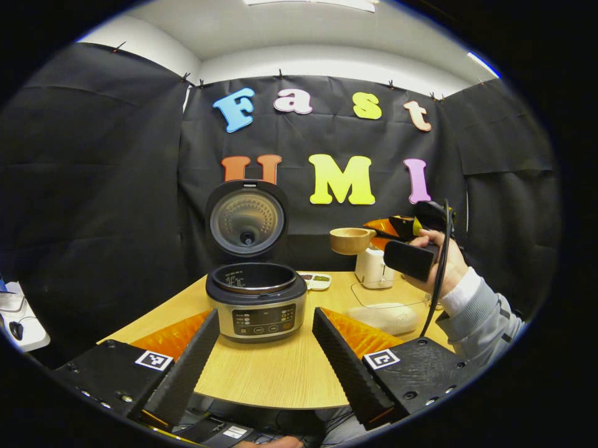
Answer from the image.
Say which is more distant from the camera: the spot at (183, 228) or the spot at (279, 289).
=> the spot at (183, 228)
i need the depth for the spot at (118, 292)
=> 55.0 cm
Between the spot at (279, 289) and the spot at (118, 292), how far is it?
=> 78.8 cm
is the spot at (278, 330) behind the spot at (315, 197) depth-wise
Answer yes or no.
=> no
200 cm — is the spot at (342, 87) closer than that to the camera? Answer yes or no.
=> yes
Work out how far the spot at (265, 137) is from the camera's viewpoint.
=> 99.8 cm
